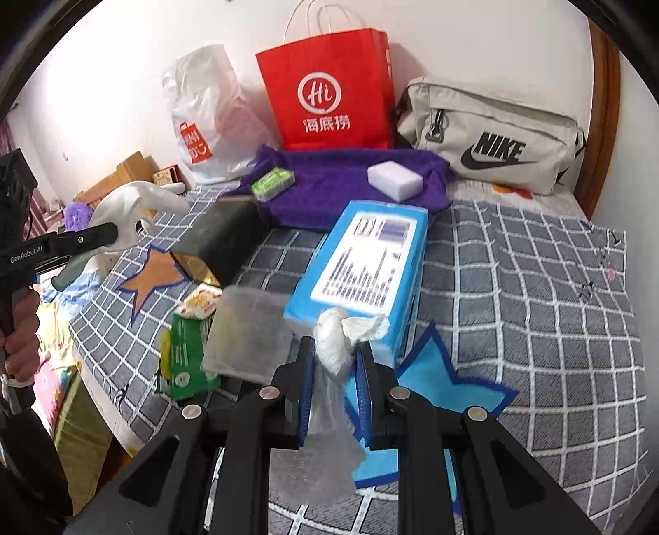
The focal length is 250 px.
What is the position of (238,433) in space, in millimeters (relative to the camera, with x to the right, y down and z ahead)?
(-26, 41, 56)

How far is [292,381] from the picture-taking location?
83mm

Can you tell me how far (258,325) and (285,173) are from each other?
0.293 meters

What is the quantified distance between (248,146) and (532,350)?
0.579m

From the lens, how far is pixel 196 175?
0.539 metres

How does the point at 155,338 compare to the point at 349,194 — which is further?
the point at 349,194

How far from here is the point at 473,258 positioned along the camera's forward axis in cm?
25.9

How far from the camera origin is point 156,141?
0.674m

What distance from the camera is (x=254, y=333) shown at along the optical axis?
0.250 metres

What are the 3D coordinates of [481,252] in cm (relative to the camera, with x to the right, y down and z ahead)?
(17.1, -3.3, 26.0)

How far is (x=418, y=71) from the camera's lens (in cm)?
36.5

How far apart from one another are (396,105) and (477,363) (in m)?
0.492

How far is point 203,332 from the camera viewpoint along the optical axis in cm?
24.2

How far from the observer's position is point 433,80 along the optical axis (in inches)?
11.88

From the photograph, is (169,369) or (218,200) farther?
(218,200)

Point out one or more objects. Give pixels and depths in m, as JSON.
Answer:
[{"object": "bed", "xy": [536, 309], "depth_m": 0.201}, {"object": "blue tissue box", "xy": [363, 264], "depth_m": 0.210}, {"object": "thin crumpled plastic glove", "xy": [336, 346], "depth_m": 0.107}]

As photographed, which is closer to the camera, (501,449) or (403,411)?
(501,449)

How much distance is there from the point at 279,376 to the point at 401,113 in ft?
1.679
